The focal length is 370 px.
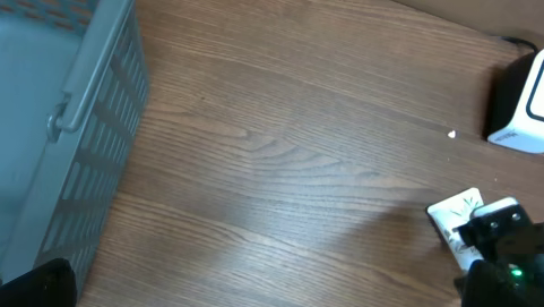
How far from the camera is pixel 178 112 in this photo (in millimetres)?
479

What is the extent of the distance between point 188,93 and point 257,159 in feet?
0.414

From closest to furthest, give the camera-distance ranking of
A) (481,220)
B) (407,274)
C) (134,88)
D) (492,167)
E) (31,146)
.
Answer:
(481,220), (134,88), (31,146), (407,274), (492,167)

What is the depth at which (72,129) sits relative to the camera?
0.636 feet

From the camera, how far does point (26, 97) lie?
0.452 m

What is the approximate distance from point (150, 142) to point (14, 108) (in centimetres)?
17.4

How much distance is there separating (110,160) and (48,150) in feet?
0.548

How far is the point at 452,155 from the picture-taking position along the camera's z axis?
529 millimetres

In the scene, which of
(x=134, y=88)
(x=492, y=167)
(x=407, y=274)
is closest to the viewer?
(x=134, y=88)

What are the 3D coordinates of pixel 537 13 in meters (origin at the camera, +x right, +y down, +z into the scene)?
(0.356, -0.188, 0.493)

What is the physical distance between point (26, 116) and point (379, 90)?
469mm

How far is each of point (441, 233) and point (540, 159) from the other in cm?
20.7

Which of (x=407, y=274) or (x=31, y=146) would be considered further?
(x=407, y=274)

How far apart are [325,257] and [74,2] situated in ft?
1.391

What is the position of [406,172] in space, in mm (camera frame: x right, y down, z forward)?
(187, 27, 514)

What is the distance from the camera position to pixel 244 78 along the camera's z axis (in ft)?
1.638

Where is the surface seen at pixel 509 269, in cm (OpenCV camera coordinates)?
(17.0, 8.2, 26.4)

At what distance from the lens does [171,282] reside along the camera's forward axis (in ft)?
1.467

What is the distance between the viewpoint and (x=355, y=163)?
0.505m

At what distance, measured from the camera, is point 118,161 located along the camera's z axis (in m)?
0.401

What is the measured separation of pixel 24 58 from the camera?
459 mm

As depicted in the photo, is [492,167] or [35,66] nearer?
[35,66]

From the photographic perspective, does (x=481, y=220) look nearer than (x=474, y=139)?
Yes
